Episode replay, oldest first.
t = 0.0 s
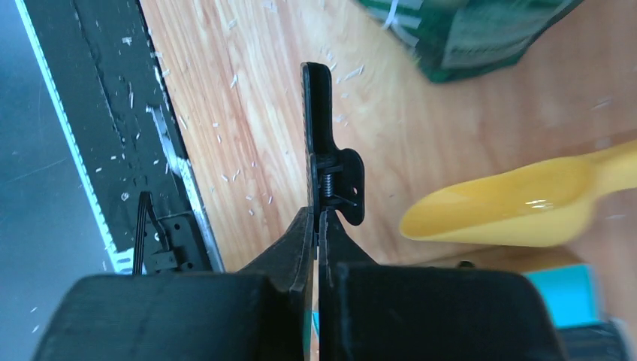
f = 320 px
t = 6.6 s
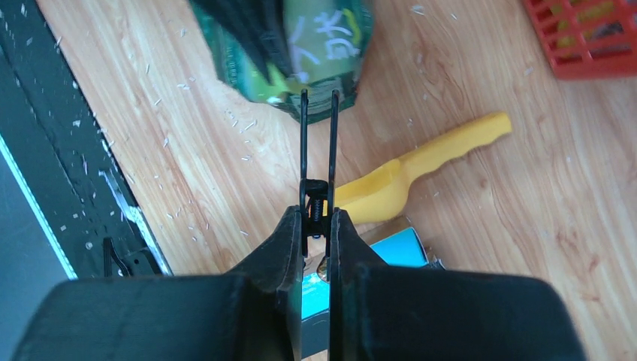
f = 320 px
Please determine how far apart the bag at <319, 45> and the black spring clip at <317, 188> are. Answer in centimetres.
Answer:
10.5 centimeters.
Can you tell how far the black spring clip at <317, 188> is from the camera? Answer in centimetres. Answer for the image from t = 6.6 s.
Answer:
13.9 centimeters.
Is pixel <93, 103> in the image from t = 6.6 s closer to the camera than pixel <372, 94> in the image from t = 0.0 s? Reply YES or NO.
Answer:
NO.
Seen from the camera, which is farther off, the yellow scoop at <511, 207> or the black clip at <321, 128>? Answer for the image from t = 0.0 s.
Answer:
The yellow scoop.
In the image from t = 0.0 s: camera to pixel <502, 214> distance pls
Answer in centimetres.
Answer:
19.4 centimeters.
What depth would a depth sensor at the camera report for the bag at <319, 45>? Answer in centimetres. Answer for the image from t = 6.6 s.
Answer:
19.9 centimeters.
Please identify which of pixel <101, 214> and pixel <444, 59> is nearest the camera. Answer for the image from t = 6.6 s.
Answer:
Pixel <444, 59>.
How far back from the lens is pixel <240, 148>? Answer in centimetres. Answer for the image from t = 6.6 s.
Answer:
36.2 centimeters.
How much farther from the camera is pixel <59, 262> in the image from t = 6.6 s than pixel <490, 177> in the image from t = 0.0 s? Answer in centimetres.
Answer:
16.6 centimeters.
